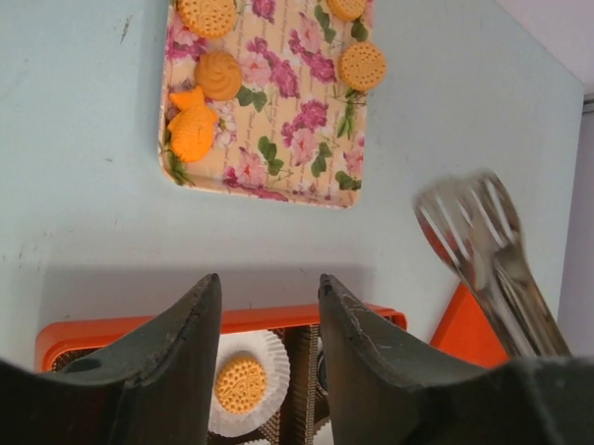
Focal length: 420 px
- If a cover slid in from the right edge of the image, would the tan cookie at (208, 25) be hidden after or before the orange cookie at (362, 64)?
- after
- If I rotate the picture 270 degrees clockwise, is the gripper below or above the tan cookie at (208, 25)?
- above
- If this photo were flipped vertically, would the orange cookie at (362, 64) appear on the left or right side of the gripper?
- right
